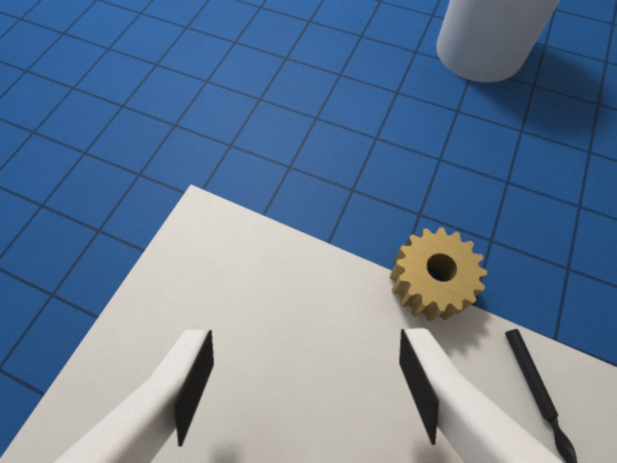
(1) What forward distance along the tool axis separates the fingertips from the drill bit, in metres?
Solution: ~0.016 meters
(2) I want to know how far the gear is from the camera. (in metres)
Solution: ~0.186 meters
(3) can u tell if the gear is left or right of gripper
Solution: right
